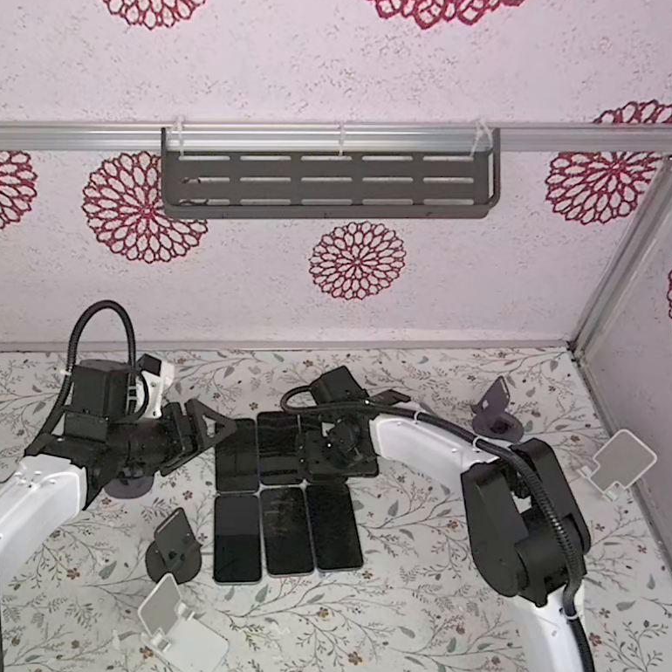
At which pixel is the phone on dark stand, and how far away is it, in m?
(236, 514), 1.001 m
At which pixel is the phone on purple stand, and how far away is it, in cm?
(236, 463), 108.0 cm
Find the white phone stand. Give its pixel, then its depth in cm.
(198, 648), 87.4 cm
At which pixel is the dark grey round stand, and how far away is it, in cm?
(176, 551), 91.0 cm
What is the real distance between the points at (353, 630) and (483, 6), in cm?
83.9
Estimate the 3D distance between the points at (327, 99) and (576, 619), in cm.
73.9
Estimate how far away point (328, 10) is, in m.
0.84
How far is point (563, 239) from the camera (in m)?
1.12
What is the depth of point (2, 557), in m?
0.51
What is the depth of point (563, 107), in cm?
93.7
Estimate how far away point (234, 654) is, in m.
0.87
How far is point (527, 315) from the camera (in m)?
1.24
